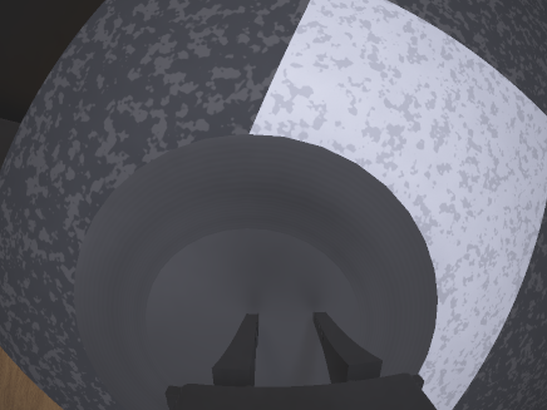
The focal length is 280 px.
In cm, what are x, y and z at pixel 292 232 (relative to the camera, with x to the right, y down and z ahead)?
(1.1, 1.6, 16.4)

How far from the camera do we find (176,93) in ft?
0.54

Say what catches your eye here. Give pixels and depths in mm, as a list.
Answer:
- plate [241,257]: 165 mm

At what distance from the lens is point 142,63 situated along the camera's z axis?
0.16m

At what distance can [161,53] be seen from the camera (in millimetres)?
162

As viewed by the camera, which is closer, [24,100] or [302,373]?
[302,373]

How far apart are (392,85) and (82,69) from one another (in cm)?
22.5

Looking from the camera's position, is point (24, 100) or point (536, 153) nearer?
point (536, 153)

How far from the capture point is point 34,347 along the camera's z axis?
0.558 ft

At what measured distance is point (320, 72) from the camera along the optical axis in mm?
164

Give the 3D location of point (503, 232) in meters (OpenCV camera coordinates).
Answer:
(0.185, 0.022, 0.173)

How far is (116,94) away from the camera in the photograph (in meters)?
0.16

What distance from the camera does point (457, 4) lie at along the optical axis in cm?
16.3

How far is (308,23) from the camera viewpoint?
16.2cm

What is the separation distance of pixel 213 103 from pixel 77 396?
0.28 m

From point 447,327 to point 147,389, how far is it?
232 mm

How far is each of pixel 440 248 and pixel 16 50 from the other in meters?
0.60
